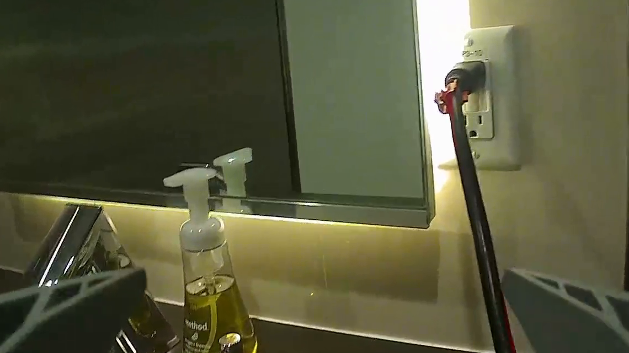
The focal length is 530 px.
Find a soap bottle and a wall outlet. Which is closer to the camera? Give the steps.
Soap bottle: pixel (217, 313), depth ≈ 49.9 cm
Wall outlet: pixel (491, 112), depth ≈ 44.7 cm
Comparison: 44.7 < 49.9
Closer to the camera: wall outlet
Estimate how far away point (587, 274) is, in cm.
44.4
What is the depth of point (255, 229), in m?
0.586
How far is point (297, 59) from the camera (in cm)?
46.0
